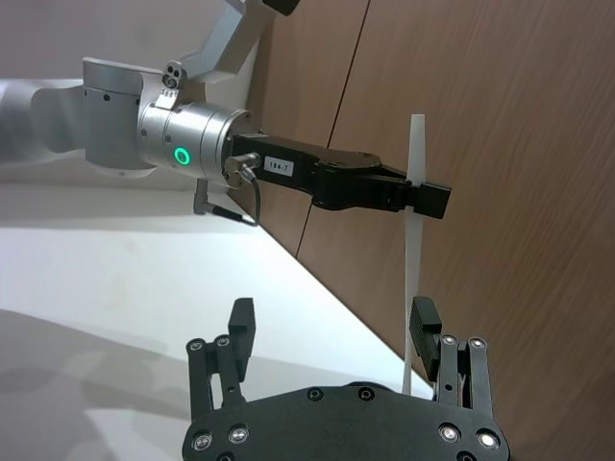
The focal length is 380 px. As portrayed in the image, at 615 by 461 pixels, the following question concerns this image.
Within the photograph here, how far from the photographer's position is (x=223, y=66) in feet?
0.854

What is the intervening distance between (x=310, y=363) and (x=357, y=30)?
535mm

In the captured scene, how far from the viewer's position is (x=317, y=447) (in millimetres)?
99

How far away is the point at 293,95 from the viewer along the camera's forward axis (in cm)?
78.2

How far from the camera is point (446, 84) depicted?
0.502 metres

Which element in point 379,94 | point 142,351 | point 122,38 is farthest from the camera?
point 122,38

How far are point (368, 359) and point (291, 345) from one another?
117mm

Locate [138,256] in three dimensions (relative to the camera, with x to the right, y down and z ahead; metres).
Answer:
(-0.284, 0.044, 0.627)

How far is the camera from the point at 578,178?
383 millimetres

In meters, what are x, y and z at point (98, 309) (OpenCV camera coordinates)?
(-0.277, 0.104, 0.492)

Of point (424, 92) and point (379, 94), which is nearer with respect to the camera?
point (424, 92)

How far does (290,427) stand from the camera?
0.104 metres

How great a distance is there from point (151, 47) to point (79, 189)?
333 millimetres

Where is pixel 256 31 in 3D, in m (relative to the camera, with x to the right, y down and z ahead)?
(-0.036, -0.136, 0.256)

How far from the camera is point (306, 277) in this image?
72.2 cm

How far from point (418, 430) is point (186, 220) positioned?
0.762 meters

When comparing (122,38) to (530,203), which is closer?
(530,203)

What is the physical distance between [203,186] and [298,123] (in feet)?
1.699

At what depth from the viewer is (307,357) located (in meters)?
0.521

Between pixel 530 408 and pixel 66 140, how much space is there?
539 millimetres

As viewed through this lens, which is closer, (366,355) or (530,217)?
(530,217)

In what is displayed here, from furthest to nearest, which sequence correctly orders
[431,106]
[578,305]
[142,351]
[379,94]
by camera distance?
[379,94] → [431,106] → [142,351] → [578,305]

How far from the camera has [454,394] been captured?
0.126m
